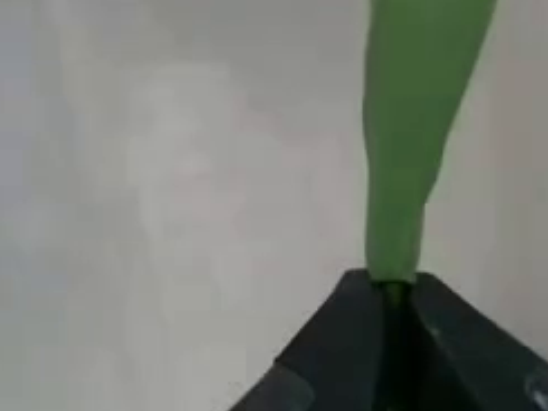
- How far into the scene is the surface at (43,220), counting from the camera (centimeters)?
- Depth: 21.4cm.
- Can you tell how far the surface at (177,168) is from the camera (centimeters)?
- Around 20.8cm.
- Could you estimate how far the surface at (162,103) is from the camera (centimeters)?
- The camera is 21.3cm from the surface at (162,103).
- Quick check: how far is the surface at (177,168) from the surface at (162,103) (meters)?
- 0.021m or so.
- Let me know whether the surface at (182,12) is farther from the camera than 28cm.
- No
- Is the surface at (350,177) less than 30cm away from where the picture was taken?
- Yes
